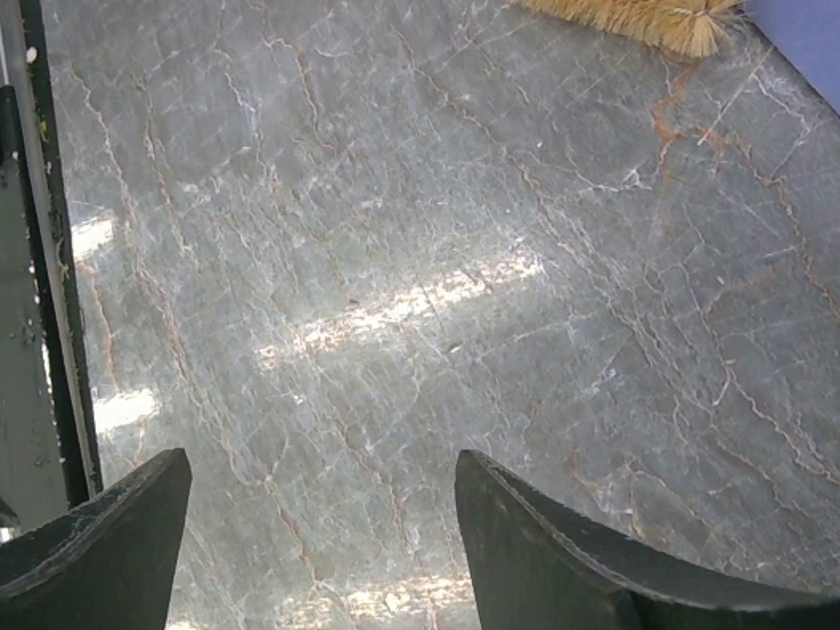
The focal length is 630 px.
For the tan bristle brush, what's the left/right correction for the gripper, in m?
0.127 m right
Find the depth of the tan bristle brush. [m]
0.213 m
